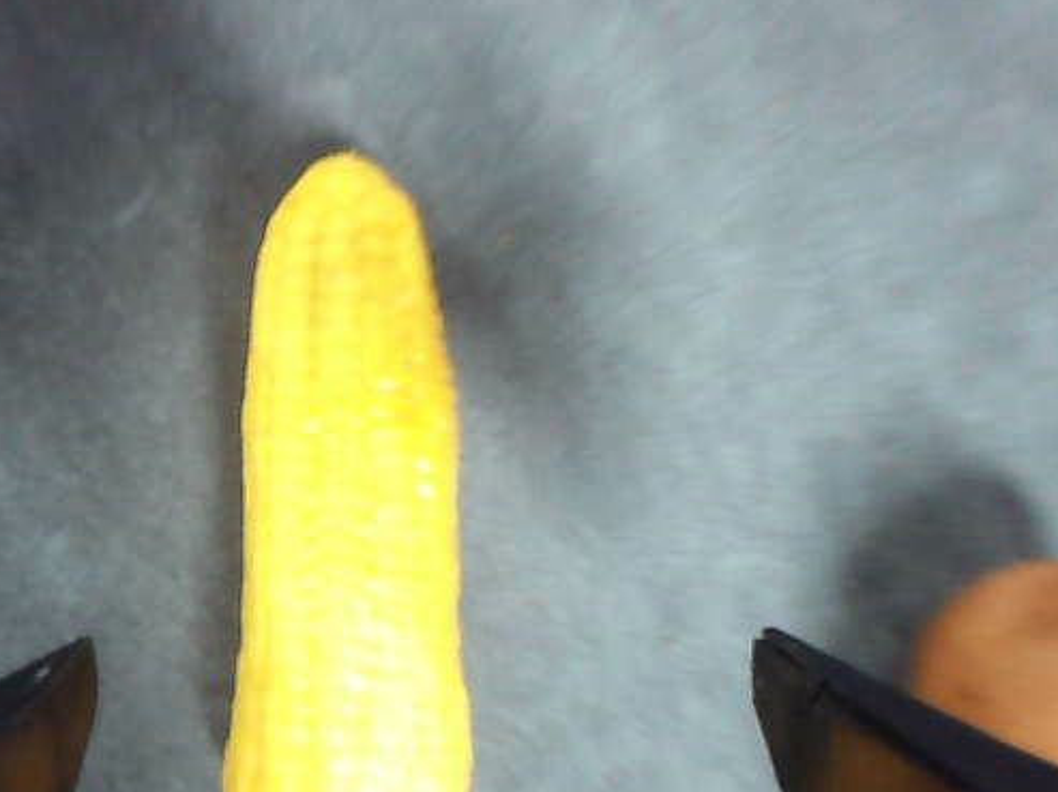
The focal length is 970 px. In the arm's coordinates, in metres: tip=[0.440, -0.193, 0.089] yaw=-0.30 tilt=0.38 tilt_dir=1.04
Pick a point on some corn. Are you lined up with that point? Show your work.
Corn: pixel (348, 544)
Spot straight below the gripper: (408, 625)
Error right in the image ≈ -0.010 m
Error up in the image ≈ 0.014 m
Image right, in the arm's axes = (cos(yaw), sin(yaw)) = (cos(-0.30), sin(-0.30)) = (0.955, -0.296)
Image up, in the arm's axes = (-sin(yaw), cos(yaw)) = (0.296, 0.955)
Move = error right * image right + error up * image up = -0.010 * (0.955, -0.296) + 0.014 * (0.296, 0.955) = (-0.005, 0.016) m
Goal = tip + move = (0.440, -0.193) + (-0.005, 0.016) = (0.435, -0.177) m
Length of the move = sqrt((-0.005)^2 + 0.016^2) = 0.017 m
Lined up (within 0.02 m)? 0.017 < 0.02, so yes
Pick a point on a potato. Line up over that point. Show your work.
Potato: pixel (1022, 649)
Spot straight below the gripper: (408, 625)
Error right in the image ≈ 0.113 m
Error up in the image ≈ -0.007 m
Image right, in the arm's axes = (cos(yaw), sin(yaw)) = (cos(-0.30), sin(-0.30)) = (0.955, -0.296)
Image up, in the arm's axes = (-sin(yaw), cos(yaw)) = (0.296, 0.955)
Move = error right * image right + error up * image up = 0.113 * (0.955, -0.296) + (-0.007) * (0.296, 0.955) = (0.106, -0.040) m
Goal = tip + move = (0.440, -0.193) + (0.106, -0.040) = (0.546, -0.233) m
Length of the move = sqrt(0.106^2 + (-0.040)^2) = 0.113 m
Lined up already (within 0.02 m)? 0.113 >= 0.02, so no
